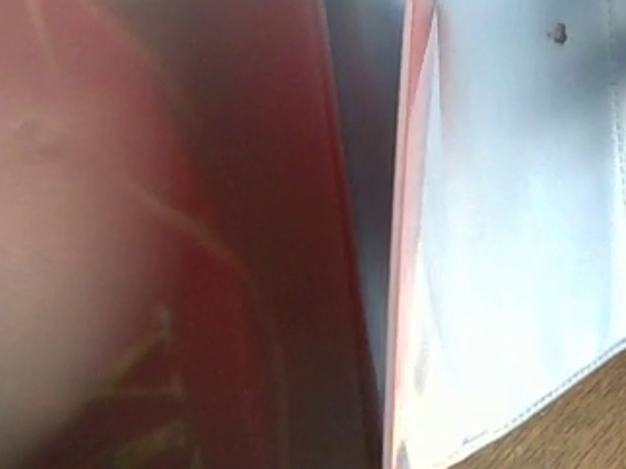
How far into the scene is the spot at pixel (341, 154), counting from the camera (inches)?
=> 4.2 inches.
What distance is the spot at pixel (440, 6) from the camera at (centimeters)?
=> 11.1 centimeters.
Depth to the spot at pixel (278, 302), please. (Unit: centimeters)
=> 10.2 centimeters.
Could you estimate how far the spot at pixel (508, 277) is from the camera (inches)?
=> 4.9 inches.
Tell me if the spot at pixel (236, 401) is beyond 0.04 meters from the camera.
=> Yep.
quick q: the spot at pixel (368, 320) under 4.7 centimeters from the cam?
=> Nope.
